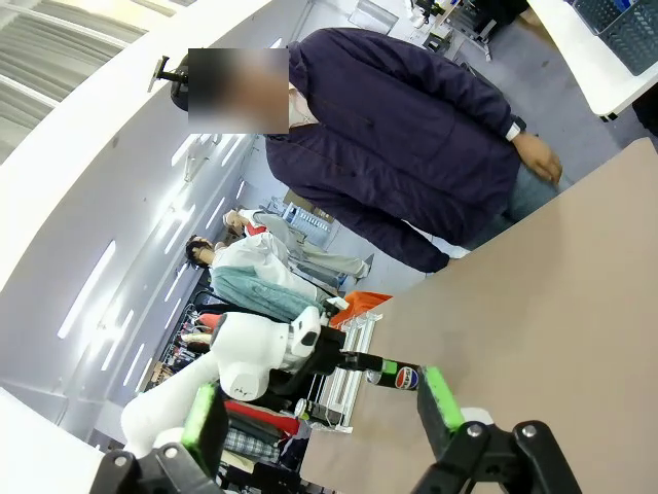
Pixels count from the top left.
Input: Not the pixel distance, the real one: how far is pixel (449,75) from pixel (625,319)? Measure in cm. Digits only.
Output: 57.5
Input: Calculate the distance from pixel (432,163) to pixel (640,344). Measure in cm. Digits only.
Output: 54.7
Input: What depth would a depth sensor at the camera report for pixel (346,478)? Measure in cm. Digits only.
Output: 82.4
